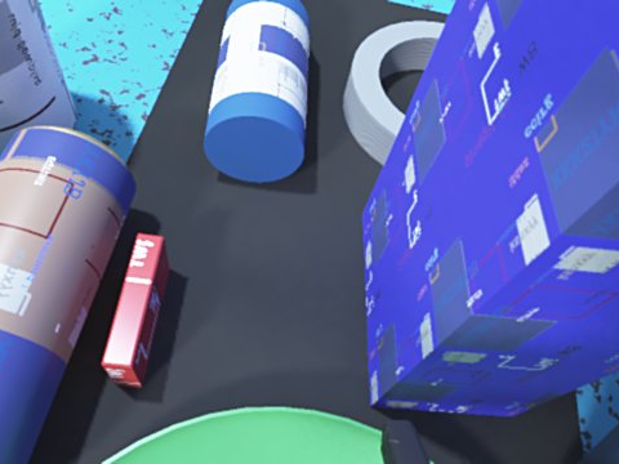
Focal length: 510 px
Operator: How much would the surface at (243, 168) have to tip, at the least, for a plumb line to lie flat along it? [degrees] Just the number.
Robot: 0
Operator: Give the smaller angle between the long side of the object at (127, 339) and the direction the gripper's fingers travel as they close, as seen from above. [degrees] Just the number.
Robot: 86
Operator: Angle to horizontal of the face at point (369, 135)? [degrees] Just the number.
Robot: 90
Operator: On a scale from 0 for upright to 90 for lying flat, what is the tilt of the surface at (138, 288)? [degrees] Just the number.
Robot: 90
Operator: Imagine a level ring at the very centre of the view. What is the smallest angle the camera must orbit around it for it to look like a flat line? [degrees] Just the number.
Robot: 58
